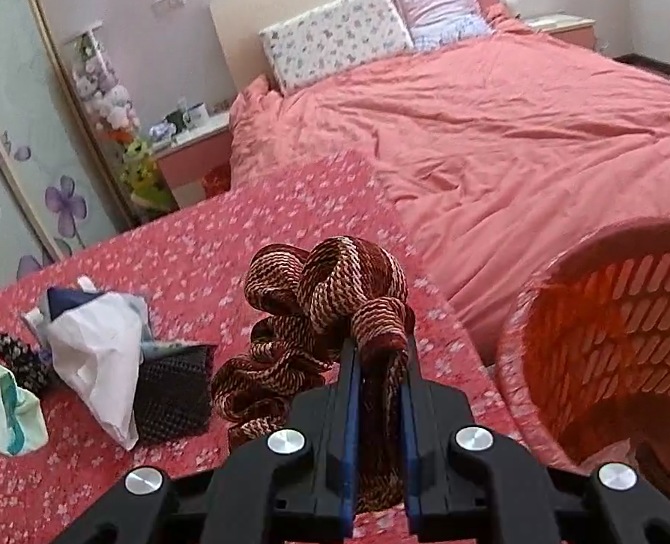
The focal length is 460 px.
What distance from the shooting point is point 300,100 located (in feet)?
5.846

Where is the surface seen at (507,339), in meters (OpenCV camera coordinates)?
(0.111, 0.045, 0.283)

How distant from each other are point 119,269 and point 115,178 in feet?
6.722

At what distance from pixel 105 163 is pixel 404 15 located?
5.630ft

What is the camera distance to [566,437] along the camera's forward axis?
412 millimetres

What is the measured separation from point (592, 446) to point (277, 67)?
1.943 m

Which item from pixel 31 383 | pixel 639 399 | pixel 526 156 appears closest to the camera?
pixel 31 383

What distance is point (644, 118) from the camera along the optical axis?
91.8cm

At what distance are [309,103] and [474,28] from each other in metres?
0.923

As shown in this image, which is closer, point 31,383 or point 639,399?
point 31,383

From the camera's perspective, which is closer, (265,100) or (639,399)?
(639,399)

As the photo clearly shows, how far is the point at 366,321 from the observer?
0.107 m

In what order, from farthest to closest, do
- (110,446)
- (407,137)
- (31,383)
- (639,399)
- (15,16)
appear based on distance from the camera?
(15,16), (407,137), (639,399), (31,383), (110,446)

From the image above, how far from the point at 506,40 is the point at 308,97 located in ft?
3.020

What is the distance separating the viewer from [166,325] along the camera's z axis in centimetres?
39.5

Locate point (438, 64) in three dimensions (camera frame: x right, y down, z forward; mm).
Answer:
(409, -834, 1699)

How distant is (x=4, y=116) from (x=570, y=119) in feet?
6.538

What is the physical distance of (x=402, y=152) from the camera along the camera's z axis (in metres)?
1.133

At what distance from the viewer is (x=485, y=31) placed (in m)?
1.893

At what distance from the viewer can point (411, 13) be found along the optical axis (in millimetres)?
1939

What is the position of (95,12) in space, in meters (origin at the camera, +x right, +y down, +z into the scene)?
(-1.258, -1.271, 1.847)

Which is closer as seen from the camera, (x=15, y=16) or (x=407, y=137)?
(x=407, y=137)

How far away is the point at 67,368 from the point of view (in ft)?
0.976
